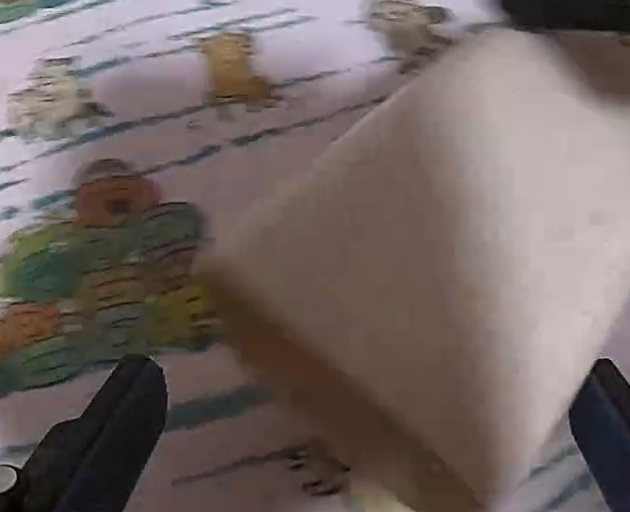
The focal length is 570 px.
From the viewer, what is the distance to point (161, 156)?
0.17 meters

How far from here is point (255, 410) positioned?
0.14 m

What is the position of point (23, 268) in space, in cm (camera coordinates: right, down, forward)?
(-8.6, 0.5, 15.4)

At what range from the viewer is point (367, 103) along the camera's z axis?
18.5 cm

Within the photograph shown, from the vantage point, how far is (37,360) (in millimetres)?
143

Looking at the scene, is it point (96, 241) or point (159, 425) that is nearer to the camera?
point (159, 425)

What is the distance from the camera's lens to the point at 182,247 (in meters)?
0.16

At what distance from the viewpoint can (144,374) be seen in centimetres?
11.0

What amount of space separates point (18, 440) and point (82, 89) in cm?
11.7

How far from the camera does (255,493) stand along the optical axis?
0.13 meters

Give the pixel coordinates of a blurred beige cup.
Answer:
(449, 273)

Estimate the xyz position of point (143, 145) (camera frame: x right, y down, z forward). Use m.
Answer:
(-0.055, -0.034, 0.173)

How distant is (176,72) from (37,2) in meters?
0.08

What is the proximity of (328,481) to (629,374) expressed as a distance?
0.09 m

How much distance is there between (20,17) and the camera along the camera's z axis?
0.650 ft

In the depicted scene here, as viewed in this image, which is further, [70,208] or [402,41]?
[402,41]

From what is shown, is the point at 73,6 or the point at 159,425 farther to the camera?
the point at 73,6

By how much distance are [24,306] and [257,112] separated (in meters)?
0.10
